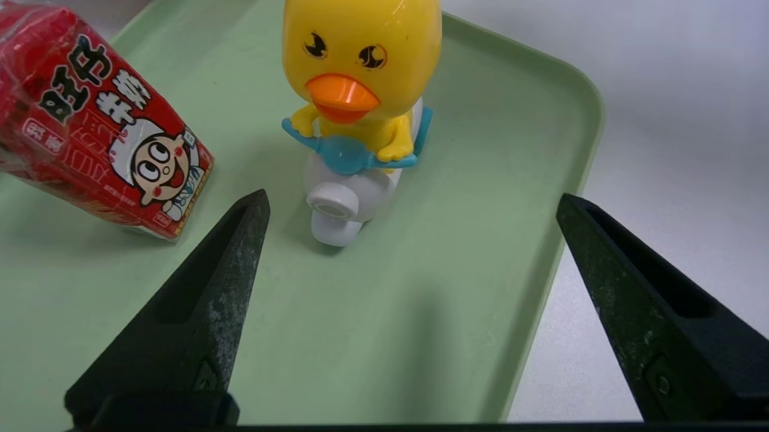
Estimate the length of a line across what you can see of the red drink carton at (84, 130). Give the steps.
Actual size ≈ 5.4 cm
Endpoints: (54, 195), (120, 56)
Size in pixels = sqrt((120 - 54)^2 + (195 - 56)^2) = 154 px
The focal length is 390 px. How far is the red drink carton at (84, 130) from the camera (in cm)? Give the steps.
Depth = focal length * actual size / size in pixels = 390 * 5.4 / 154 = 13.7 cm
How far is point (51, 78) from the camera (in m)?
0.119
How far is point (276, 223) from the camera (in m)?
0.194
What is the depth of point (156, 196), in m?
0.163
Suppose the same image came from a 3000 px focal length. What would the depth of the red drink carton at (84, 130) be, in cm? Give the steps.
Depth = focal length * actual size / size in pixels = 3000 * 5.4 / 154 = 105.2 cm
